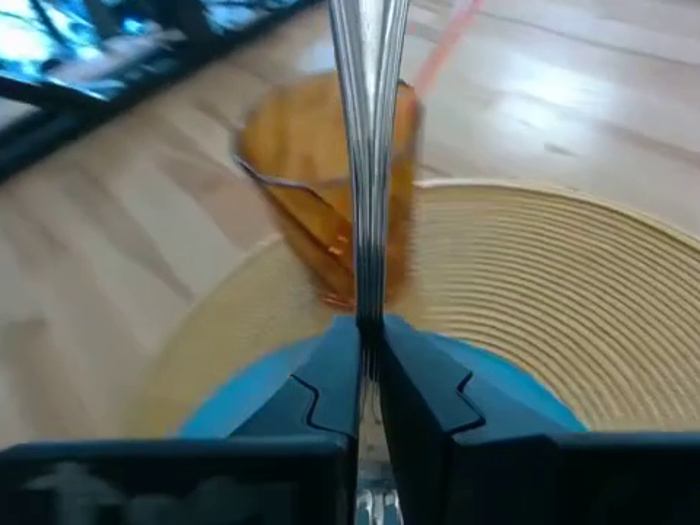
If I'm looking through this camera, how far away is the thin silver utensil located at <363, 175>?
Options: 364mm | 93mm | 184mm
93mm
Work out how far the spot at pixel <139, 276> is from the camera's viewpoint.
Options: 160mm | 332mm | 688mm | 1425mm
332mm
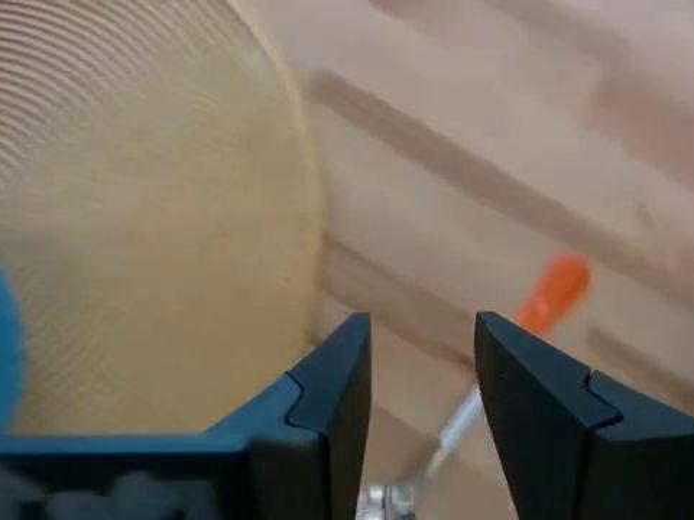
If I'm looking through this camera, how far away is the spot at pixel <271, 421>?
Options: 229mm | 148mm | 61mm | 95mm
61mm
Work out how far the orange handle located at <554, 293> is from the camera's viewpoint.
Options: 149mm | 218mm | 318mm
218mm
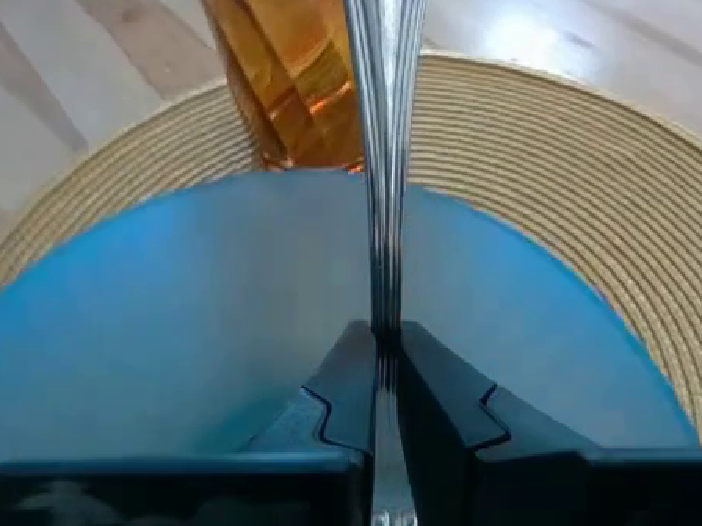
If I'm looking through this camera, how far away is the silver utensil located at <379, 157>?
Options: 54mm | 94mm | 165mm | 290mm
94mm
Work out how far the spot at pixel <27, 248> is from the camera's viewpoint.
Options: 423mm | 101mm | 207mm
207mm
